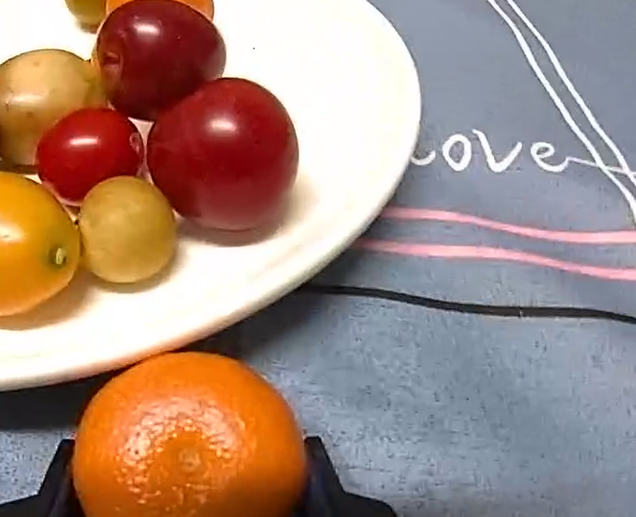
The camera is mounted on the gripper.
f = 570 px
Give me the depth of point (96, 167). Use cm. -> 14.7 centimeters
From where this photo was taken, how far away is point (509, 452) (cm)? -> 13.1 centimeters
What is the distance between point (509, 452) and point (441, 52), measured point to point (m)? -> 0.183 meters
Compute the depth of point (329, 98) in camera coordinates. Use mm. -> 202 millimeters
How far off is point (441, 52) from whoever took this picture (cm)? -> 24.7 centimeters
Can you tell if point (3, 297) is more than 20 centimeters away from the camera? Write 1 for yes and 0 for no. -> 0
